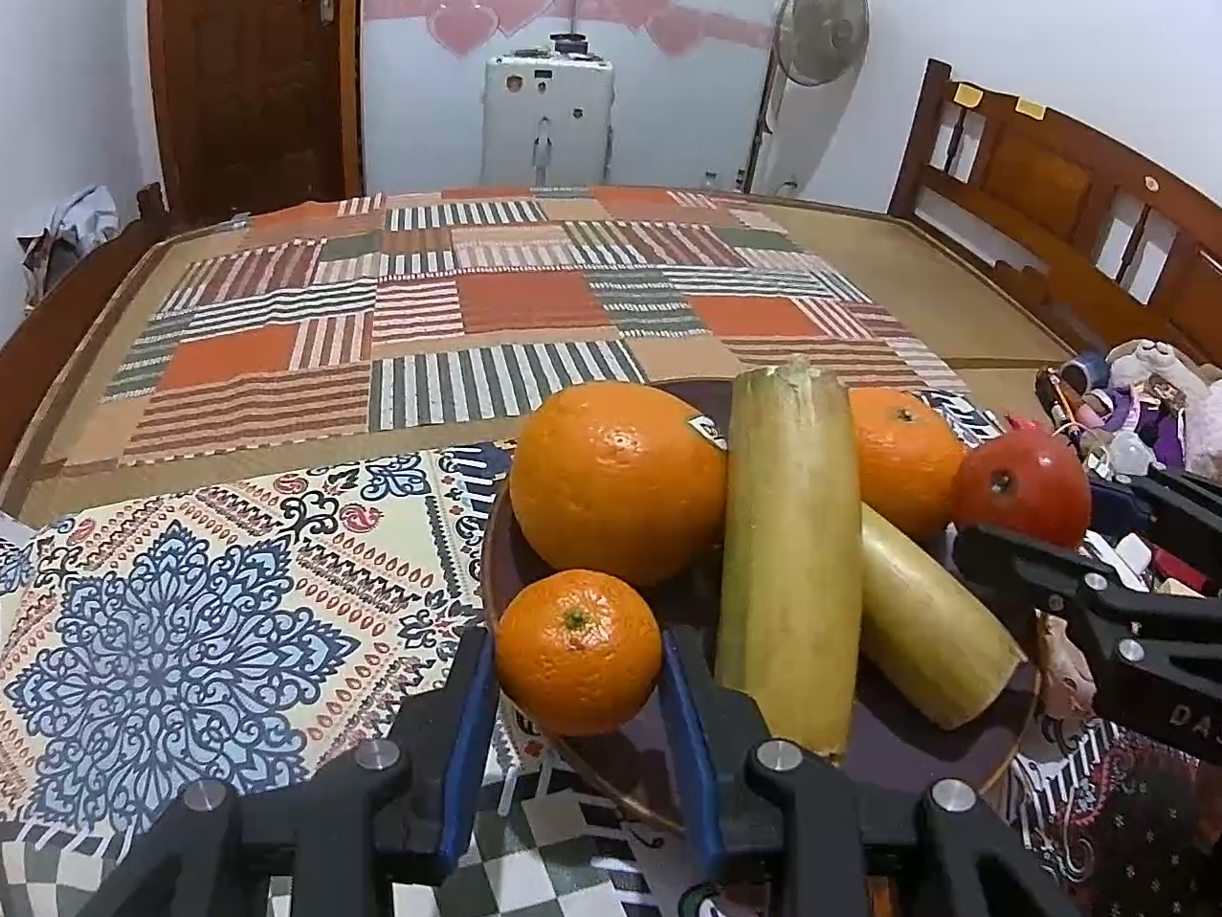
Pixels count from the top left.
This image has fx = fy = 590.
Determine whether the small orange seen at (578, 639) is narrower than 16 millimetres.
no
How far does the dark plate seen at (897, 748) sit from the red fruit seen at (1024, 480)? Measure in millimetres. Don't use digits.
eighty-eight millimetres
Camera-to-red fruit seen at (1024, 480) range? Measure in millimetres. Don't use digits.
one hundred forty millimetres
